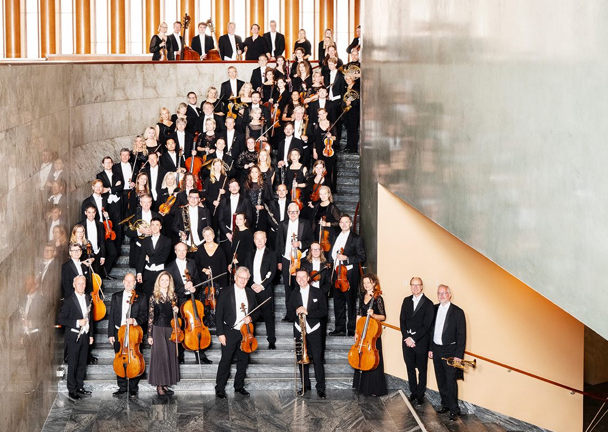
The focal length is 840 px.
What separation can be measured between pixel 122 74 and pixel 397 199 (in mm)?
5578

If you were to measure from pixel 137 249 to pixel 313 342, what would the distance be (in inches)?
91.9

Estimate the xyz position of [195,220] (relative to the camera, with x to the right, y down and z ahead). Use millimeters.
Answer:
(-1233, 52, 9530)

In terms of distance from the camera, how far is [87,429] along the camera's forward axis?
8.06 m

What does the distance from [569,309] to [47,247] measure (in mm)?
6058

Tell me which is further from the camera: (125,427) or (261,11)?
(261,11)

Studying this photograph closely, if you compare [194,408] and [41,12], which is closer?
[194,408]

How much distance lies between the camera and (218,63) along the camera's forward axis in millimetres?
13645

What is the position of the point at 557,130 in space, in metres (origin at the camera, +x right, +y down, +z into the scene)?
(1.18, -0.40, 3.90)

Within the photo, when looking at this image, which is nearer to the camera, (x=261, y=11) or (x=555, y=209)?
(x=555, y=209)

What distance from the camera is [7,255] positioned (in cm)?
677

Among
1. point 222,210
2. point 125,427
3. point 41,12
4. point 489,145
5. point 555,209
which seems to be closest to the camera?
point 555,209

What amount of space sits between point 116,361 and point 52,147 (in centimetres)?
233

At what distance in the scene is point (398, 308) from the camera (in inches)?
369

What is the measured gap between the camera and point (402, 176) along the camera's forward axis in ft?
25.8

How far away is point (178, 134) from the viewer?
36.6 ft

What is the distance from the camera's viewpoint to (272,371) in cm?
921

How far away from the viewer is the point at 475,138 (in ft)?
17.3

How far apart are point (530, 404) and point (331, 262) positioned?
8.40 feet

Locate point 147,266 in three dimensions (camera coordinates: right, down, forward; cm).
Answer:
(-174, 56, 936)

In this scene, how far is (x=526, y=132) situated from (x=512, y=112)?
10.2 inches

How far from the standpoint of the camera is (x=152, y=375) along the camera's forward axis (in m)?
8.75

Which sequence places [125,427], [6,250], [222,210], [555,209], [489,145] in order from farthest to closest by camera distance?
[222,210] → [125,427] → [6,250] → [489,145] → [555,209]
